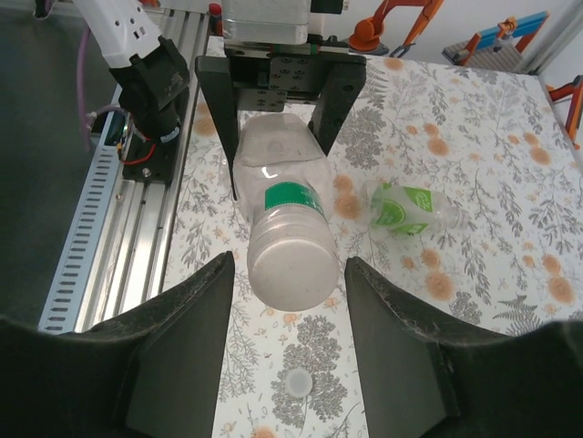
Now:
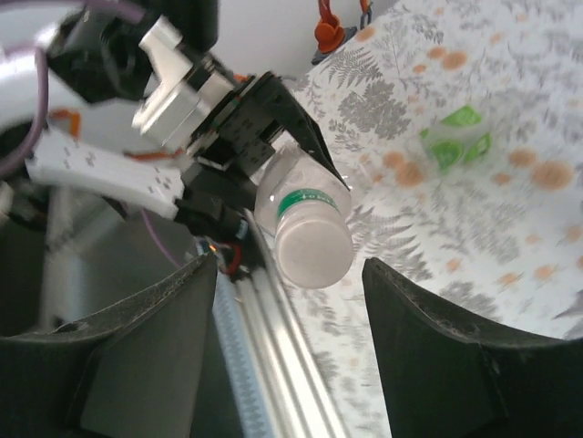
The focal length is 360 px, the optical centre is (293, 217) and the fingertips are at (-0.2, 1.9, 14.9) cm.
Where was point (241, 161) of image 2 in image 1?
[250, 92]
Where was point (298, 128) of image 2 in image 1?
[331, 122]
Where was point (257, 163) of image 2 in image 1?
[259, 106]
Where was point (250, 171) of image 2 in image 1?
[246, 106]
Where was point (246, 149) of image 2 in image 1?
[269, 89]
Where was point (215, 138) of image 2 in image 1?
[261, 56]
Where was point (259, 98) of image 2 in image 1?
[335, 69]
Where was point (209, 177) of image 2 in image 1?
[222, 84]
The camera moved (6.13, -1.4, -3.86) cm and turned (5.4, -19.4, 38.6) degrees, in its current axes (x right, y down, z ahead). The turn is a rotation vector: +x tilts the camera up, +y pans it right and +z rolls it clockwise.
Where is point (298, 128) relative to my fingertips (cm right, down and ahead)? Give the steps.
Match in image 1: (331, 122)
Lens distortion: small
Without the rotation = (331, 122) rotated by (-5.4, 19.4, -38.6) degrees = (389, 107)
Disparity in x = 389 - 298 = 91 px
Pixels from centre = 389 - 293 = 96 px
Depth = (focal length · move right - pixels from centre · move ahead) / disparity = (360 · 6.13 - 96 · (-3.86)) / 91 = (2206.8 - (-370.56)) / 91 = 2577.36 / 91 = 28.3 cm
Right of the camera = (x - centre x) · depth / focal length = (298 - 293) · 28.3 / 360 = 0.4 cm
Down from the camera = (y - centre y) · depth / focal length = (128 - 217) · 28.3 / 360 = -7.0 cm
From the fingertips = (right, down, depth) - fingertips = (0.4, -7.0, 28.3) - (-0.2, 1.9, 14.9) = (0.6, -8.9, 13.4) cm
Between the fingers? no
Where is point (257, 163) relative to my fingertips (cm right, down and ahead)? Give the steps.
Match in image 1: (259, 106)
Lens distortion: small
Without the rotation = (259, 106) rotated by (-5.4, 19.4, -38.6) degrees = (323, 145)
Disparity in x = 323 - 257 = 66 px
Pixels from centre = 323 - 293 = 30 px
Depth = (focal length · move right - pixels from centre · move ahead) / disparity = (360 · 6.13 - 30 · (-3.86)) / 66 = (2206.8 - (-115.8)) / 66 = 2322.6 / 66 = 35.2 cm
Right of the camera = (x - centre x) · depth / focal length = (257 - 293) · 35.2 / 360 = -3.5 cm
Down from the camera = (y - centre y) · depth / focal length = (163 - 217) · 35.2 / 360 = -5.3 cm
From the fingertips = (right, down, depth) - fingertips = (-3.5, -5.3, 35.2) - (-0.2, 1.9, 14.9) = (-3.3, -7.2, 20.3) cm
Between the fingers? no
